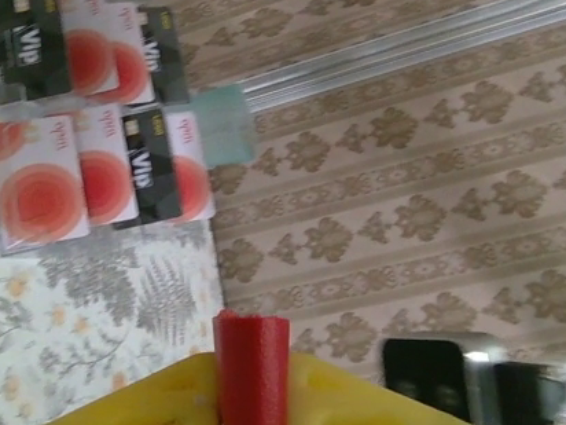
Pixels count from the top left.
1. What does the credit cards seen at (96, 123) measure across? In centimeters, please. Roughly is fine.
3 centimeters or so.
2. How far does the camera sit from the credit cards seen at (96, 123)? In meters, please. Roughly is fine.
I'd estimate 0.39 meters.
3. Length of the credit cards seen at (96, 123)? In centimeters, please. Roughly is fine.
Somewhere around 9 centimeters.
